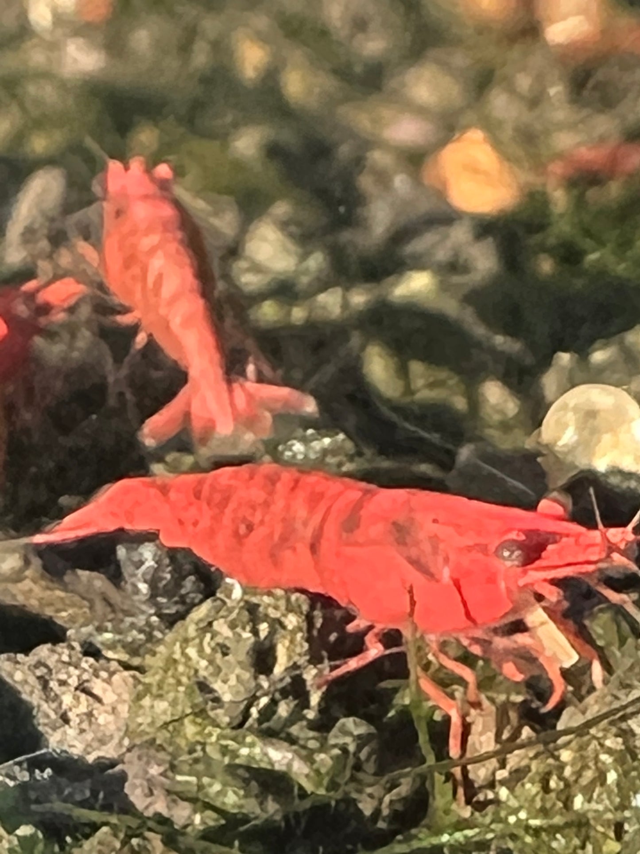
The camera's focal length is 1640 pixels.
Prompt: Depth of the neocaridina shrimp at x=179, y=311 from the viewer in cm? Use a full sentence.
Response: The z-distance from the camera to the neocaridina shrimp at x=179, y=311 is 7.8 centimetres.

